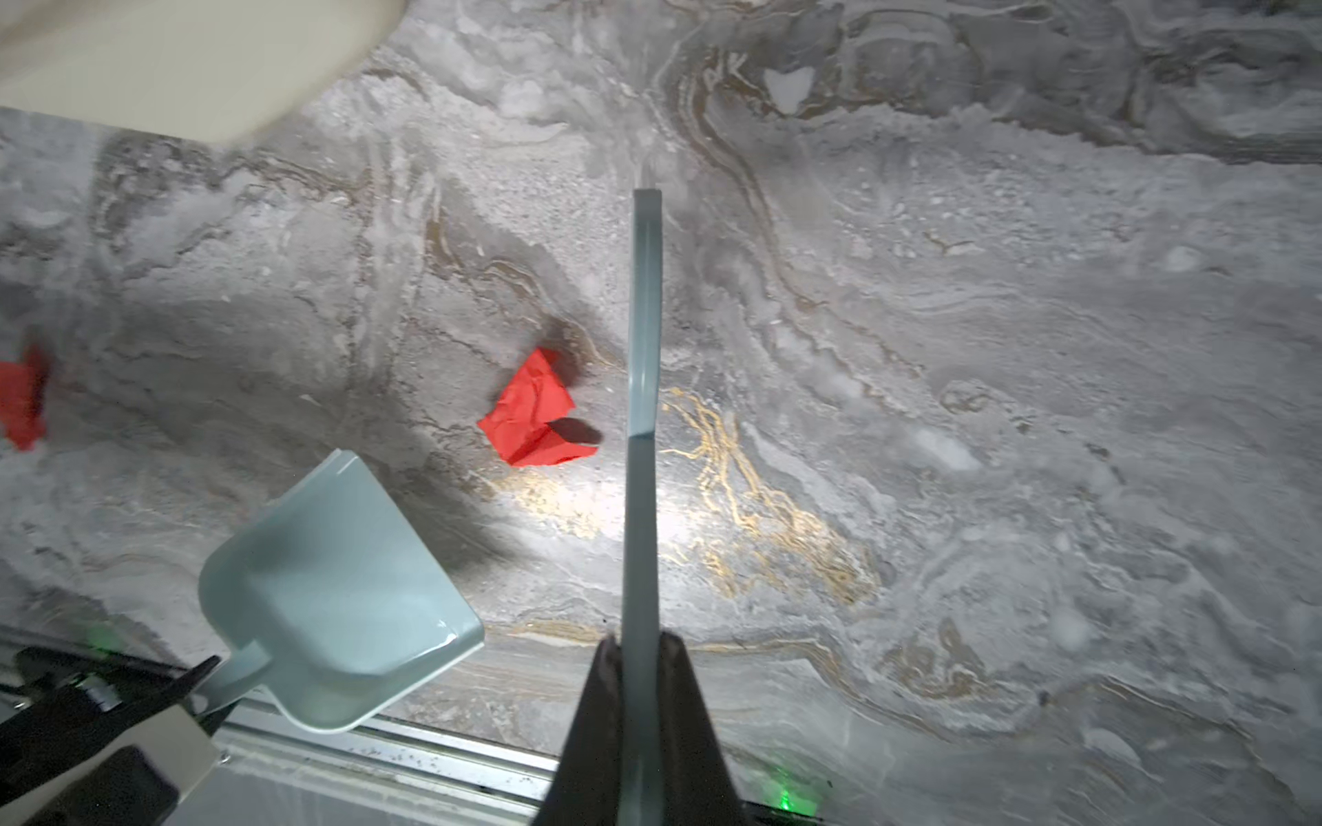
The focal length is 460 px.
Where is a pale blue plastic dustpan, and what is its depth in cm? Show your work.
Position in the image: (332, 604)
Edges: (201, 699), (420, 539)
Apparent size = sqrt((420 - 201)^2 + (699 - 539)^2) = 271 px
True size ≈ 15.0 cm
Distance from the camera = focal length * true size / apparent size = 460 * 15.0 / 271 = 25.5 cm
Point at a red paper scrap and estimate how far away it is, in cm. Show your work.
Position in the image: (534, 400)
Edges: (513, 377), (548, 465)
Apparent size = sqrt((548 - 513)^2 + (465 - 377)^2) = 95 px
True size ≈ 5.2 cm
Distance from the camera = focal length * true size / apparent size = 460 * 5.2 / 95 = 25.2 cm
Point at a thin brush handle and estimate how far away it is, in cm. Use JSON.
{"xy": [640, 778], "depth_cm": 7.1}
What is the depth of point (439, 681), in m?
0.345
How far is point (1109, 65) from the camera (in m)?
0.185
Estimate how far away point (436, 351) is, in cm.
27.9
